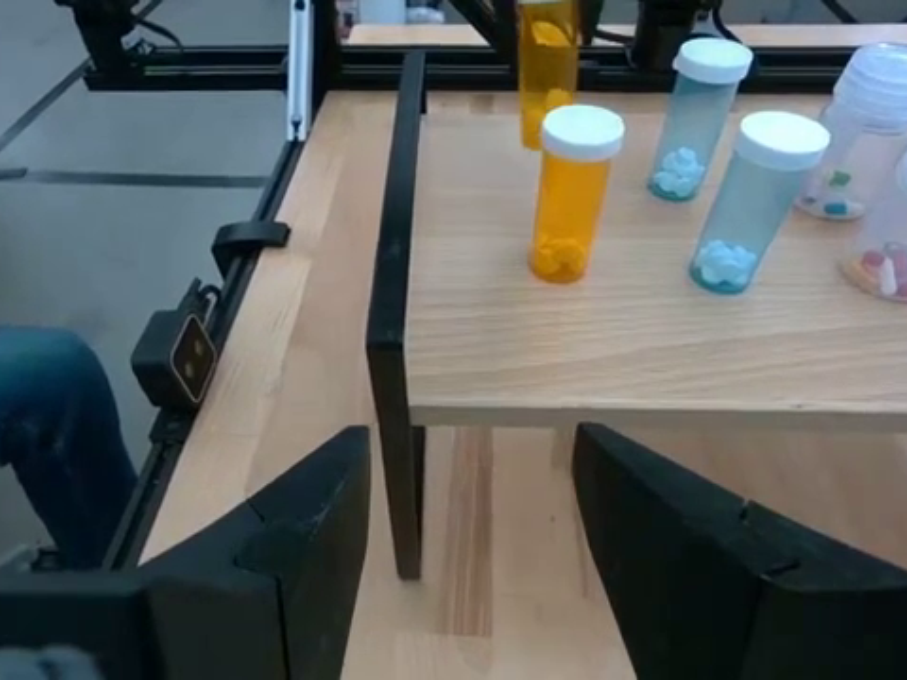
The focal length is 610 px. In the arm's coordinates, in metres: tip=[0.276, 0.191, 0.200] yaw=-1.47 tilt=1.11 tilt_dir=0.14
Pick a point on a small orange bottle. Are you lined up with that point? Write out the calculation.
Small orange bottle: at (584, 129)
Where the gripper would land, going straight down: (474, 589)
Error right in the picture ≈ 0.044 m
Error up in the picture ≈ 0.125 m
Picture right, in the arm's axes = (cos(yaw), sin(yaw)) = (cos(-1.47), sin(-1.47)) = (0.101, -0.995)
Picture up, in the arm's axes = (-sin(yaw), cos(yaw)) = (0.995, 0.101)
Move = error right · picture right + error up · picture up = 0.044 · (0.101, -0.995) + 0.125 · (0.995, 0.101) = (0.129, -0.031) m
Target = tip + move = (0.276, 0.191) + (0.129, -0.031) = (0.405, 0.160) m
Distance to move = √(0.129² + (-0.031)²) = 0.133 m
Lined up (within 0.02 m)? 0.133 ≥ 0.02, so no
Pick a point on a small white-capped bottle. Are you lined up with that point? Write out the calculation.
Small white-capped bottle: at (715, 59)
Where the gripper would land, going straight down: (474, 589)
Error right in the picture ≈ 0.103 m
Error up in the picture ≈ 0.178 m
Picture right, in the arm's axes = (cos(yaw), sin(yaw)) = (cos(-1.47), sin(-1.47)) = (0.101, -0.995)
Picture up, in the arm's axes = (-sin(yaw), cos(yaw)) = (0.995, 0.101)
Move = error right · picture right + error up · picture up = 0.103 · (0.101, -0.995) + 0.178 · (0.995, 0.101) = (0.188, -0.085) m
Target = tip + move = (0.276, 0.191) + (0.188, -0.085) = (0.464, 0.106) m
Distance to move = √(0.188² + (-0.085)²) = 0.206 m
Lined up (within 0.02 m)? 0.206 ≥ 0.02, so no
